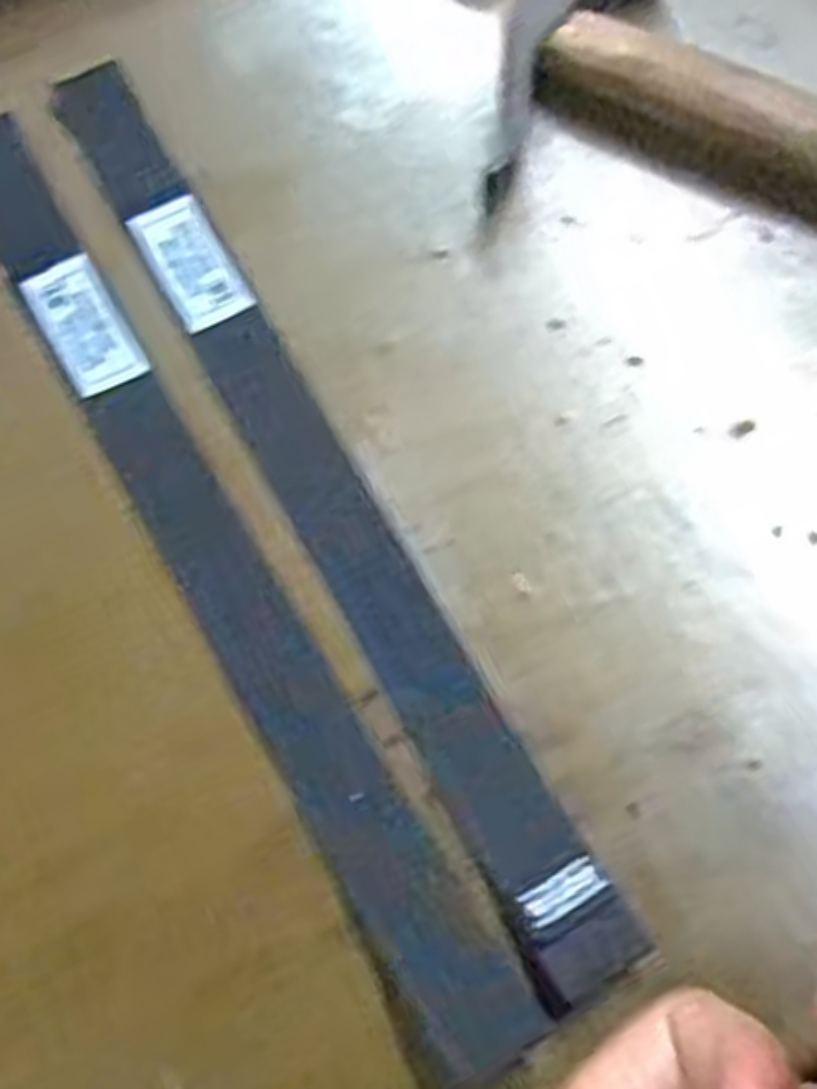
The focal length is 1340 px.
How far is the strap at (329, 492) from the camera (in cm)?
38.8
